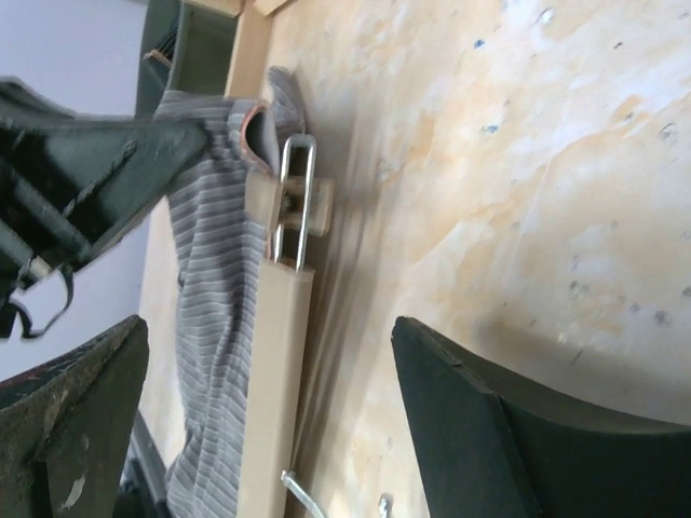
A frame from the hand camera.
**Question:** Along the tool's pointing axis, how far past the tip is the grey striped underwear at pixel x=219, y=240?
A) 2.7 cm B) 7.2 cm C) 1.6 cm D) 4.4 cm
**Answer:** B)

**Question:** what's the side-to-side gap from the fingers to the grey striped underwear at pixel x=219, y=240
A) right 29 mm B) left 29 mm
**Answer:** B)

